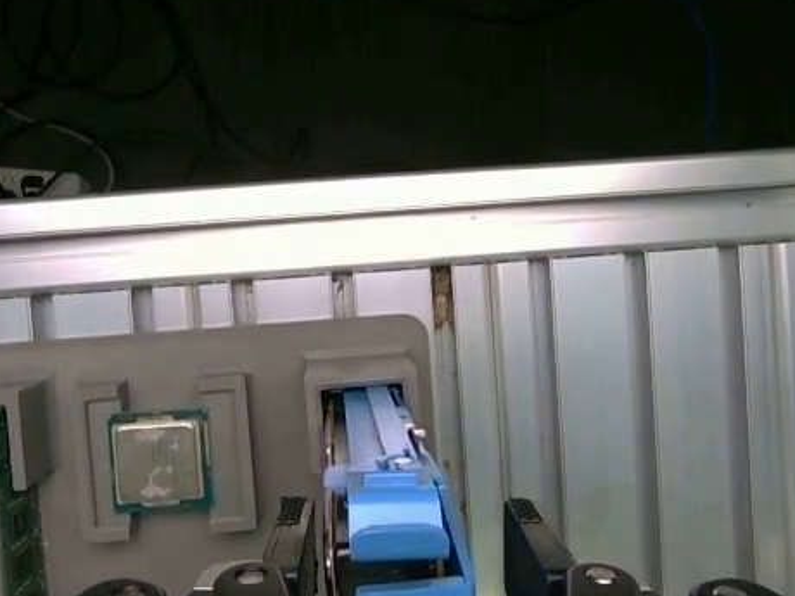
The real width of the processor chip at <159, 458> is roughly 3.4 centimeters.
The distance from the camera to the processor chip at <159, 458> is 25.1 centimeters.
